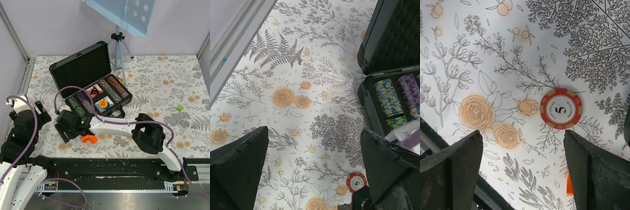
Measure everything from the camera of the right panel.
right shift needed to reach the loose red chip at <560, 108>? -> Yes.
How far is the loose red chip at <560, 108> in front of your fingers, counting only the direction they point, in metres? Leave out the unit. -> 0.036
